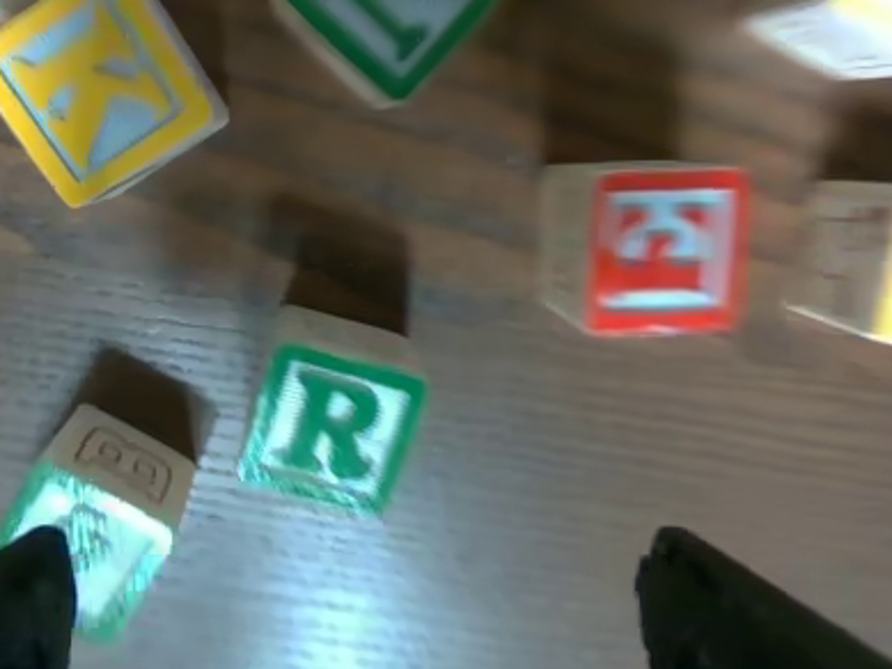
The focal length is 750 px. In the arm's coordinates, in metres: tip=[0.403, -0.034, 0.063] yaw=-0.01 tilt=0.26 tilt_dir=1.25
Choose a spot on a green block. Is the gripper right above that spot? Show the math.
Green block: pixel (342, 390)
Where the gripper would land: (327, 438)
Offset right in the picture ≈ 0.003 m
Offset up in the picture ≈ 0.009 m
Picture right, in the arm's axes = (cos(yaw), sin(yaw)) = (cos(-0.01), sin(-0.01)) = (1.000, -0.010)
Picture up, in the arm's axes = (-sin(yaw), cos(yaw)) = (0.010, 1.000)
Move = offset right × picture right + offset up × picture up = 0.003 × (1.000, -0.010) + 0.009 × (0.010, 1.000) = (0.003, 0.009) m
New position = tip + move = (0.403, -0.034) + (0.003, 0.009) = (0.406, -0.025) m
Length of the move = √(0.003² + 0.009²) = 0.009 m
Lined up (within 0.02 m)? 0.009 < 0.02, so yes
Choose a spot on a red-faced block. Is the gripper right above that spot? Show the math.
Red-faced block: pixel (645, 223)
Where the gripper would land: (327, 438)
Offset right in the picture ≈ 0.057 m
Offset up in the picture ≈ 0.041 m
Picture right, in the arm's axes = (cos(yaw), sin(yaw)) = (cos(-0.01), sin(-0.01)) = (1.000, -0.010)
Picture up, in the arm's axes = (-sin(yaw), cos(yaw)) = (0.010, 1.000)
Move = offset right × picture right + offset up × picture up = 0.057 × (1.000, -0.010) + 0.041 × (0.010, 1.000) = (0.057, 0.040) m
New position = tip + move = (0.403, -0.034) + (0.057, 0.040) = (0.460, 0.006) m
Length of the move = √(0.057² + 0.040²) = 0.070 m
Lined up (within 0.02 m)? 0.070 ≥ 0.02, so no
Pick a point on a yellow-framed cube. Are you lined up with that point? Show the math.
Yellow-framed cube: pixel (88, 74)
Where the gripper would land: (327, 438)
Offset right in the picture ≈ -0.040 m
Offset up in the picture ≈ 0.065 m
Picture right, in the arm's axes = (cos(yaw), sin(yaw)) = (cos(-0.01), sin(-0.01)) = (1.000, -0.010)
Picture up, in the arm's axes = (-sin(yaw), cos(yaw)) = (0.010, 1.000)
Move = offset right × picture right + offset up × picture up = -0.040 × (1.000, -0.010) + 0.065 × (0.010, 1.000) = (-0.039, 0.065) m
New position = tip + move = (0.403, -0.034) + (-0.039, 0.065) = (0.364, 0.031) m
Length of the move = √((-0.039)² + 0.065²) = 0.076 m
Lined up (within 0.02 m)? 0.076 ≥ 0.02, so no
